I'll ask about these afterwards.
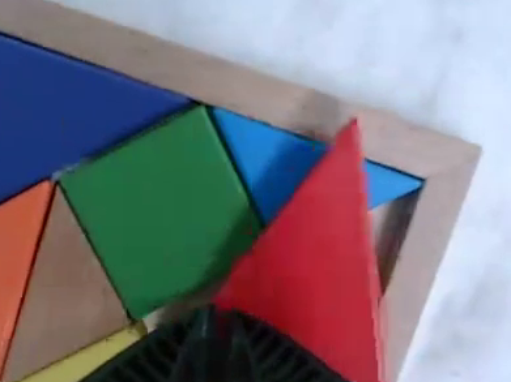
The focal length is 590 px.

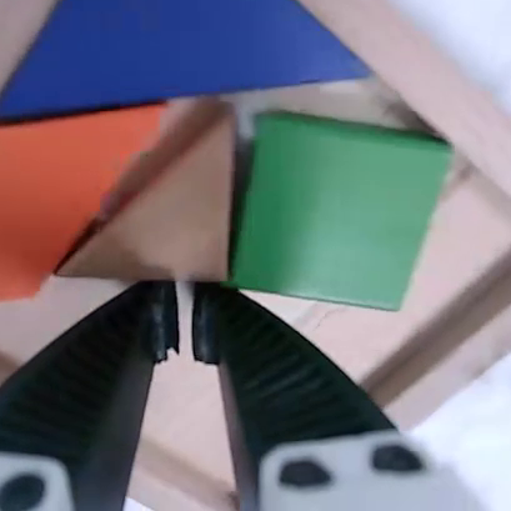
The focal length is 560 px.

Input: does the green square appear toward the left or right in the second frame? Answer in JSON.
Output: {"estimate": "right"}
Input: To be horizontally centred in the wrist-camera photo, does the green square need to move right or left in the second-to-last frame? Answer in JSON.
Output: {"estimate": "right"}
